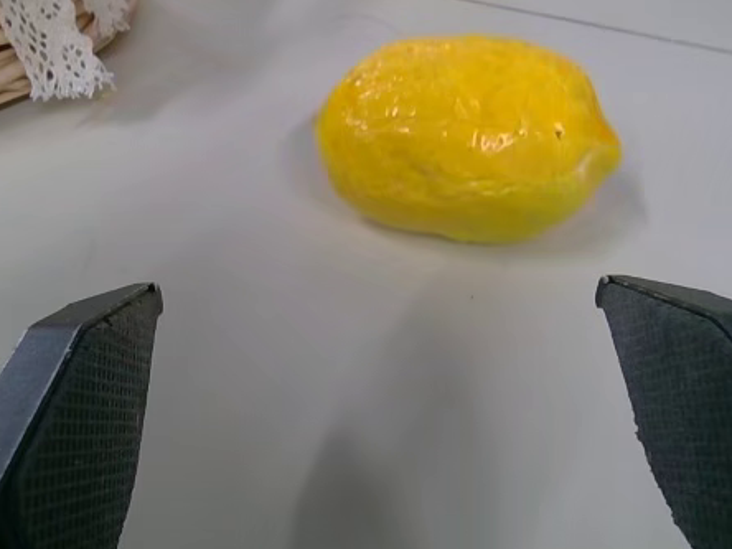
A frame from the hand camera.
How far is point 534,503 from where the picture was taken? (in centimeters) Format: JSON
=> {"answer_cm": 12.9}
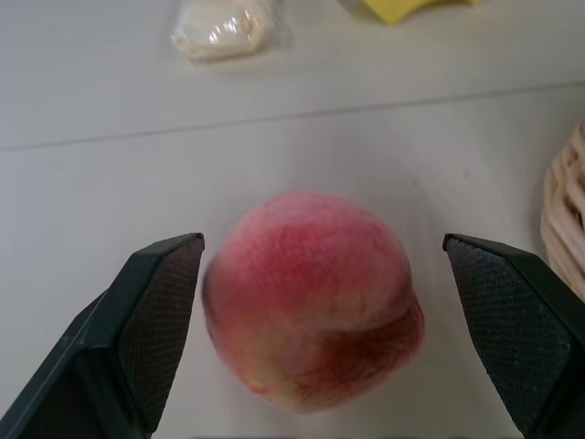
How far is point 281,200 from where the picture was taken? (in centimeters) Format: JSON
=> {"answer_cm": 10.1}
